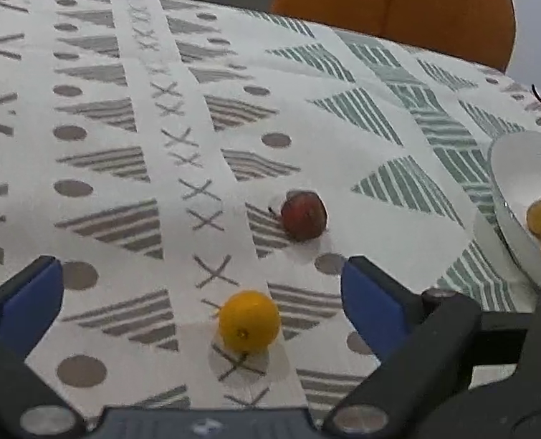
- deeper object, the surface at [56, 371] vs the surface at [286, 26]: The surface at [286, 26].
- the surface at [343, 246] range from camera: 28.3 cm.
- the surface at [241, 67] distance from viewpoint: 39.2 cm.
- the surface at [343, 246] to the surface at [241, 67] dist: 18.0 cm.
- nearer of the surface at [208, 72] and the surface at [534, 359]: The surface at [534, 359].
